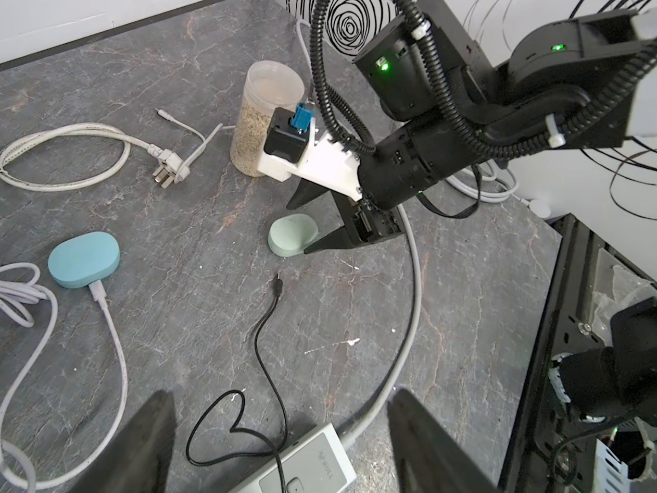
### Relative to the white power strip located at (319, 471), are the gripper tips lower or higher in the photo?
higher

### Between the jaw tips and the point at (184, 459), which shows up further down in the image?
the point at (184, 459)

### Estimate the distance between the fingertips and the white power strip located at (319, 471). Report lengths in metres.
around 0.25 m

